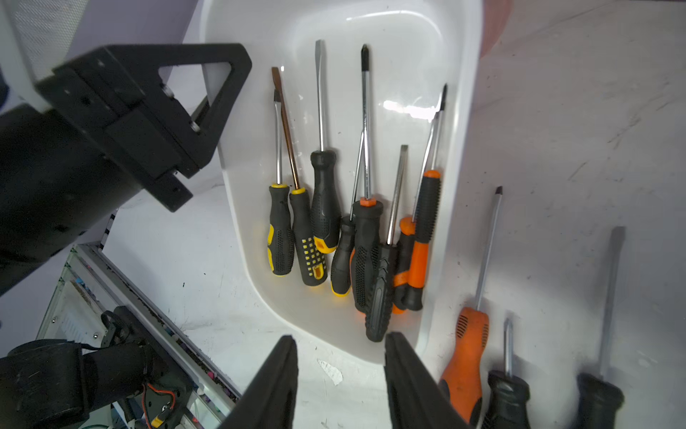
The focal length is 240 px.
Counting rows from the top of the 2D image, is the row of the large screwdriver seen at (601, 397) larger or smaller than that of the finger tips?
Larger
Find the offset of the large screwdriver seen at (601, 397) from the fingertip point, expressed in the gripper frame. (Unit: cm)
16.7 cm right; 8.0 cm down; 2.7 cm forward
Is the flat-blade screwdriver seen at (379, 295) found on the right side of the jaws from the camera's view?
Yes
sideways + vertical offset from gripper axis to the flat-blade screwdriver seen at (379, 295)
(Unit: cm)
3.0 cm right; 5.0 cm down
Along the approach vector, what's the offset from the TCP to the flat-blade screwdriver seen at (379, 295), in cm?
7.7 cm
